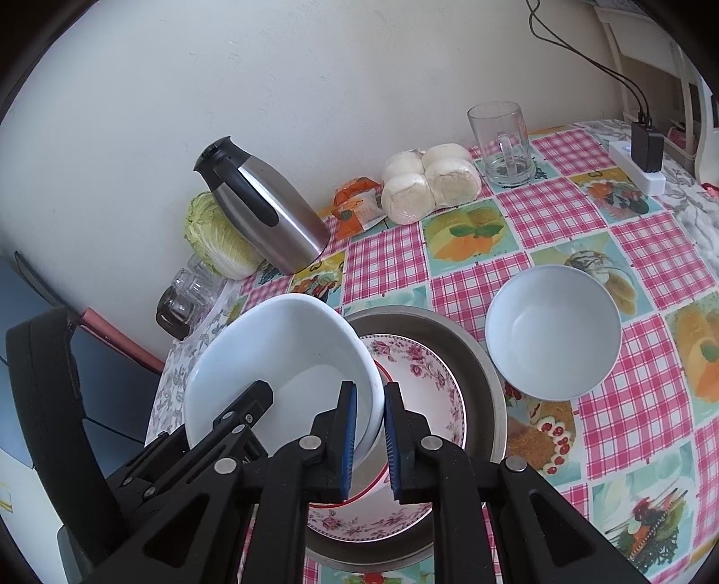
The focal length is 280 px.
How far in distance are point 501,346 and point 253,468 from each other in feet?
0.641

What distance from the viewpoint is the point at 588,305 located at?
174 millimetres

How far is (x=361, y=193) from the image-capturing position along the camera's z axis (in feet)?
1.493

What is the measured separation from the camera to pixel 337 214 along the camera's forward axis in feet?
1.479

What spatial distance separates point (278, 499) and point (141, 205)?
0.883 meters

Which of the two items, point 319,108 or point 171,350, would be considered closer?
point 319,108

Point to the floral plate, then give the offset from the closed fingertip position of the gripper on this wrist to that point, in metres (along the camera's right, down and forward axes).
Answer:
[418, 378], offset (0.045, 0.016, 0.100)

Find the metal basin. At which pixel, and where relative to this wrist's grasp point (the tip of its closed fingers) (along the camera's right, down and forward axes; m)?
(485, 373), offset (0.083, 0.003, 0.047)

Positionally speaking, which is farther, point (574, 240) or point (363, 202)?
point (363, 202)

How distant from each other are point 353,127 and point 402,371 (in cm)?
47.8

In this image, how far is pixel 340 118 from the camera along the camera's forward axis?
1.443 feet

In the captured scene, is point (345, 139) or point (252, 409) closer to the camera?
point (252, 409)

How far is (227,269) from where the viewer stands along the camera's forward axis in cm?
53.1

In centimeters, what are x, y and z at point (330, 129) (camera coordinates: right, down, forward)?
(-6.8, -37.5, 45.8)

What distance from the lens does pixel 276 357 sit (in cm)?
16.8

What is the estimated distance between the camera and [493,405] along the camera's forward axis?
0.530ft

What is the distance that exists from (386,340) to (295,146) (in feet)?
1.560

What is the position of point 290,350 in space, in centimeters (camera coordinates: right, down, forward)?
(-4.6, 2.1, 16.8)

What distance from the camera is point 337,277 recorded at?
1.375 ft
